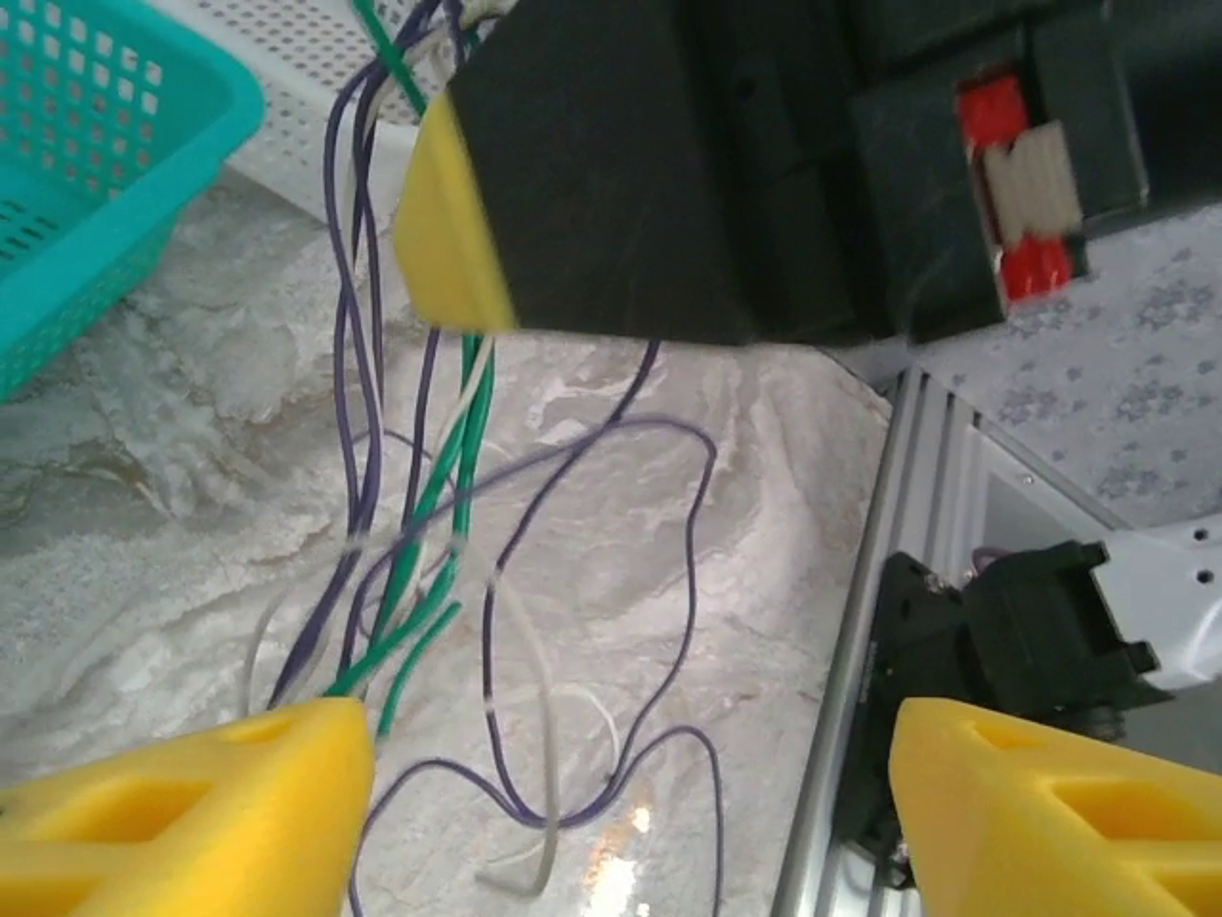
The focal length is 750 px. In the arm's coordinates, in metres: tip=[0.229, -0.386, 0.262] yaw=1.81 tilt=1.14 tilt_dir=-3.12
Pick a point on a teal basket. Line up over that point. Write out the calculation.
Teal basket: at (125, 113)
Going straight down, the gripper lands: below the image
Offset right in the image ≈ -0.171 m
Offset up in the image ≈ 0.293 m
Image right, in the arm's axes = (cos(yaw), sin(yaw)) = (cos(1.81), sin(1.81)) = (-0.237, 0.972)
Image up, in the arm's axes = (-sin(yaw), cos(yaw)) = (-0.972, -0.237)
Move = offset right * image right + offset up * image up = -0.171 * (-0.237, 0.972) + 0.293 * (-0.972, -0.237) = (-0.244, -0.236) m
New position = tip + move = (0.229, -0.386) + (-0.244, -0.236) = (-0.015, -0.622) m
Distance to move = sqrt((-0.244)^2 + (-0.236)^2) = 0.339 m
Lined up before moving (within 0.02 m)? 0.339 >= 0.02, so no
